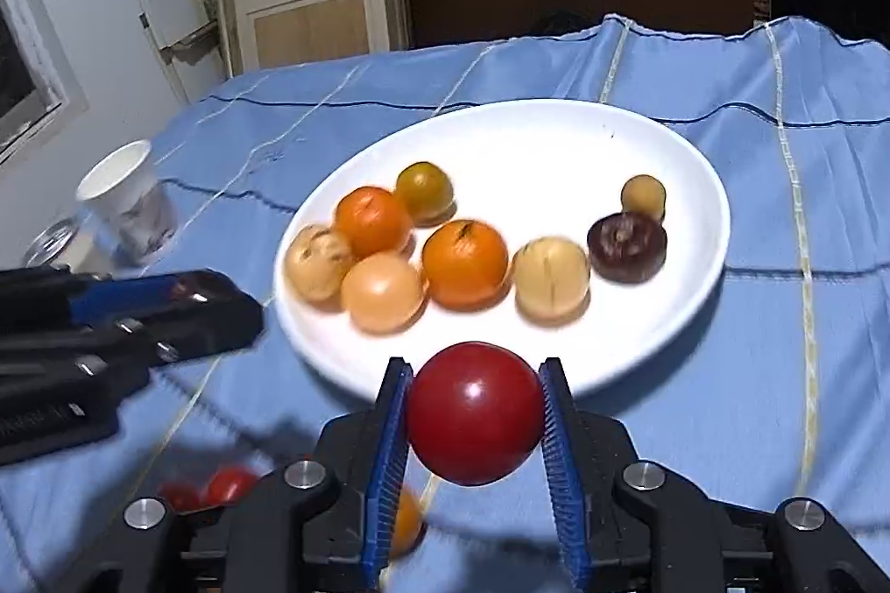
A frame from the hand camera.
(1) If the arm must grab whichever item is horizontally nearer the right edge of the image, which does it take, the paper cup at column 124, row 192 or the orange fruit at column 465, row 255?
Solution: the orange fruit
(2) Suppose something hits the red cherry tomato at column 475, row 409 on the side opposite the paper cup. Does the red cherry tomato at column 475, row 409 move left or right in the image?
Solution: left
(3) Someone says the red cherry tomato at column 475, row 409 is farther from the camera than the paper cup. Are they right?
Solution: no
